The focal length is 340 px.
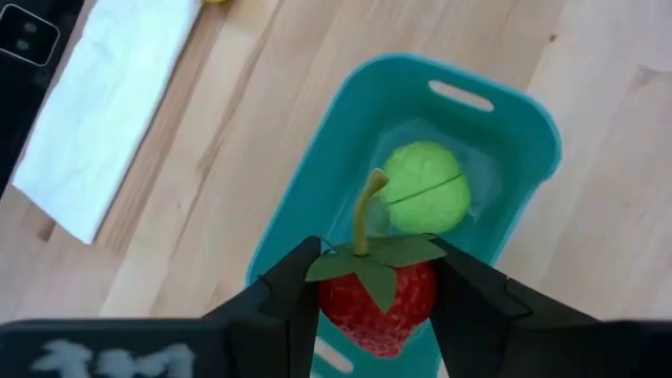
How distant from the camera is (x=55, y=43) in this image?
0.330m

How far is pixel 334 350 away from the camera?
0.209m

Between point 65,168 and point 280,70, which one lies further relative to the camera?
point 65,168

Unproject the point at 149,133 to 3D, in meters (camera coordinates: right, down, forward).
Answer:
(-0.161, -0.048, 0.291)

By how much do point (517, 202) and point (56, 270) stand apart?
1.238ft

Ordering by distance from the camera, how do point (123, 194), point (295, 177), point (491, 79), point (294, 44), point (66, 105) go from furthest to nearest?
point (66, 105) > point (123, 194) > point (294, 44) > point (491, 79) > point (295, 177)

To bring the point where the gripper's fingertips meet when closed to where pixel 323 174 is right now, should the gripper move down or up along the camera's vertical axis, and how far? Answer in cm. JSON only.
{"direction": "up", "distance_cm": 2.7}

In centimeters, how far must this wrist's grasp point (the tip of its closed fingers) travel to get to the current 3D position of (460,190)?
8.4

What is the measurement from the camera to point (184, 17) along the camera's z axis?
291mm

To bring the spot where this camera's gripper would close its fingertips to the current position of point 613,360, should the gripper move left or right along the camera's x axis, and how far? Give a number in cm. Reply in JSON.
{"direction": "right", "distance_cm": 2.1}

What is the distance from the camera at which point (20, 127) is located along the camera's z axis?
34.0 centimetres

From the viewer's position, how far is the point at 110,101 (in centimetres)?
30.2

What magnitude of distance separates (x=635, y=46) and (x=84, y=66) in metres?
0.424

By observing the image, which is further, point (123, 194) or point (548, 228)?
point (123, 194)

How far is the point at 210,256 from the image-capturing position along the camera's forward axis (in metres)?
0.254

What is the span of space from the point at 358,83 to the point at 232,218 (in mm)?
141

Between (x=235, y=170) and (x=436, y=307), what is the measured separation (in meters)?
0.203

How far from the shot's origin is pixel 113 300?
0.279 m

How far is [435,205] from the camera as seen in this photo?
17.1 cm

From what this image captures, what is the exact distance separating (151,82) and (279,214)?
0.669ft

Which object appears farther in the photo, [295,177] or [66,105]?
[66,105]

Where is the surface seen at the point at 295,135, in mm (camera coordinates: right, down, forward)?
(-30, -39, 245)

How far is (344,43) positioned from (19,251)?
0.363 m

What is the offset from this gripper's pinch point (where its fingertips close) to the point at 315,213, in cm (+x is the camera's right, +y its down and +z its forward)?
(-2.4, -0.4, 9.5)

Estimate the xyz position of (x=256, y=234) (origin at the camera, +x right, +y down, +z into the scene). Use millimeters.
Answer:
(-58, 32, 244)

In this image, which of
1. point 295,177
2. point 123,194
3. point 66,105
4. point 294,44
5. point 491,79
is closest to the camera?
point 295,177

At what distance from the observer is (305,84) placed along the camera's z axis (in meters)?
0.248
